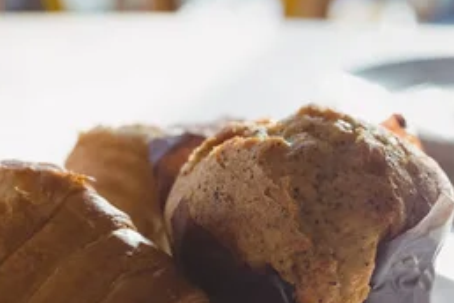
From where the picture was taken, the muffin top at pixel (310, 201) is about 21 inches away.
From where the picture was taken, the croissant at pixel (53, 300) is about 21 inches away.
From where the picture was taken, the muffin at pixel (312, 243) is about 20 inches away.
